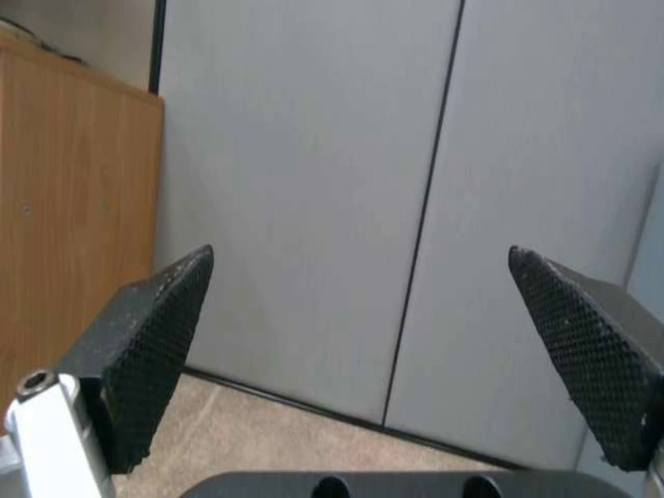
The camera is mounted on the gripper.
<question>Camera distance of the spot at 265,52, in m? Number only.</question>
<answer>0.617</answer>
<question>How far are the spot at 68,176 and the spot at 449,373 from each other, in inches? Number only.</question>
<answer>27.4</answer>
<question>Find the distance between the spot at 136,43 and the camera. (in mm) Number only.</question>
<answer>642</answer>
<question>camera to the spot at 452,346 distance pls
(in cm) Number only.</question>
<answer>66.5</answer>
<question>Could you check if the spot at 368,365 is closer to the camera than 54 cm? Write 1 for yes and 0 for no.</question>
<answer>0</answer>
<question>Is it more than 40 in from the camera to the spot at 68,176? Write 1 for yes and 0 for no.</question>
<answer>0</answer>
